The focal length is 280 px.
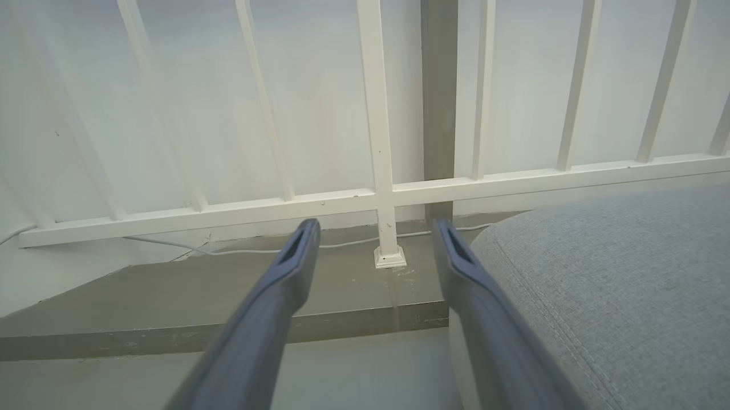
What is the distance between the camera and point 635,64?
0.721m

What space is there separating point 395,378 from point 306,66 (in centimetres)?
72.5

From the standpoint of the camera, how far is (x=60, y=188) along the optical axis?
2.105ft

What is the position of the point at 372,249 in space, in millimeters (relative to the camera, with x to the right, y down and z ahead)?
(25, 117, 723)

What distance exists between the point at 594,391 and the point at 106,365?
832mm

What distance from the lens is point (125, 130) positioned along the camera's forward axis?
75.7 cm

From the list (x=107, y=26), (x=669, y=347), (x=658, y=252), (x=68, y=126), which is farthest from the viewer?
(x=107, y=26)

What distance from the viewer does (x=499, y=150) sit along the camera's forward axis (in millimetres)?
821

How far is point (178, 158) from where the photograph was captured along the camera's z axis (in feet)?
1.814

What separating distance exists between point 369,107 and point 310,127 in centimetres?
30.7

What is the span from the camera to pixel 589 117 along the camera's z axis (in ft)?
2.556

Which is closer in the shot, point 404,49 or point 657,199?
point 657,199

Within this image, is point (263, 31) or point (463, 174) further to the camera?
point (463, 174)

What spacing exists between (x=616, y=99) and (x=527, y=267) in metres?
0.845

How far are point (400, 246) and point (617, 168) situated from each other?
50.3 centimetres

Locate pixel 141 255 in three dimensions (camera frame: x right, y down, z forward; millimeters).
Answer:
(-635, 147, 792)

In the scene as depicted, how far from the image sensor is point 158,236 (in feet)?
2.473

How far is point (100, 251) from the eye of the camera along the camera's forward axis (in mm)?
732

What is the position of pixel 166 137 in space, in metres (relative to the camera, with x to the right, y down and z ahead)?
(-0.378, -0.129, 0.532)

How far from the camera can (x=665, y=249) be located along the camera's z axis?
0.207 m

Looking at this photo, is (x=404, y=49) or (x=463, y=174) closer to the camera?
(x=404, y=49)

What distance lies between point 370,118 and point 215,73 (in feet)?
1.539

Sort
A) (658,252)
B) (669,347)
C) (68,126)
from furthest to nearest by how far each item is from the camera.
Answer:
(68,126), (658,252), (669,347)
